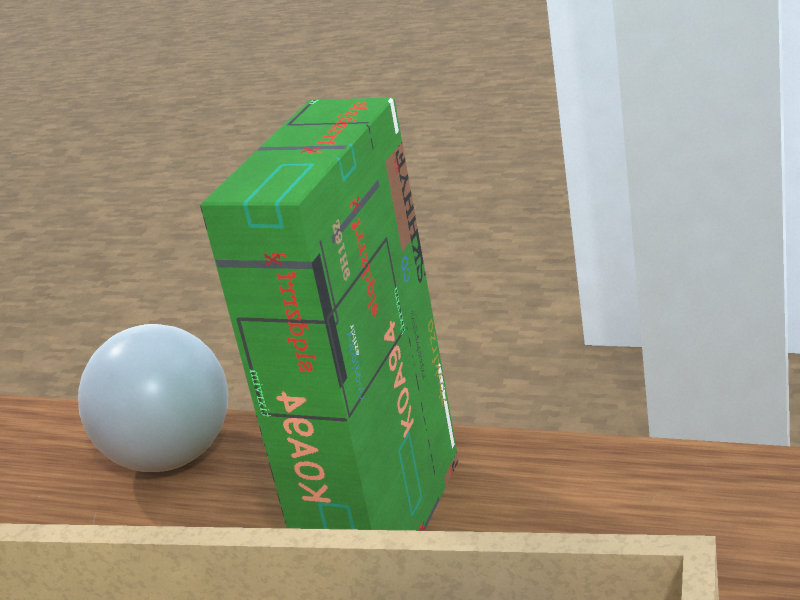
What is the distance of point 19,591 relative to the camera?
428 millimetres

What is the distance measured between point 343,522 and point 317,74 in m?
3.454

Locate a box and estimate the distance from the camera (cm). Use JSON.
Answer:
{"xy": [336, 319], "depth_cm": 41.7}

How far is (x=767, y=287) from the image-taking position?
5.446ft

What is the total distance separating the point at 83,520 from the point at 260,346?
0.573 ft

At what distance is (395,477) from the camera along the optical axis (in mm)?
470

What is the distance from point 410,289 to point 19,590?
178mm

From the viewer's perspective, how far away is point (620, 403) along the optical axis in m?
2.036

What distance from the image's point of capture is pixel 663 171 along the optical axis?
1625 millimetres

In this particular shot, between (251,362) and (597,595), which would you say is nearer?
(597,595)

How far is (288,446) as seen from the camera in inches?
17.43

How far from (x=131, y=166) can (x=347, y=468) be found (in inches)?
120.33

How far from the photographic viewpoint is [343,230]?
16.53 inches

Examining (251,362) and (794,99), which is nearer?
(251,362)

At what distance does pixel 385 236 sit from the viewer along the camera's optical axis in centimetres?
45.4

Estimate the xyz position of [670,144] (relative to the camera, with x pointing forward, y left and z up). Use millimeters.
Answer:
(1603, -349, 200)

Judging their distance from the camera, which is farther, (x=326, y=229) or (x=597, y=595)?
(x=326, y=229)

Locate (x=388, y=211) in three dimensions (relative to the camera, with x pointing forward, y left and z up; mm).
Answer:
(457, 4, 32)
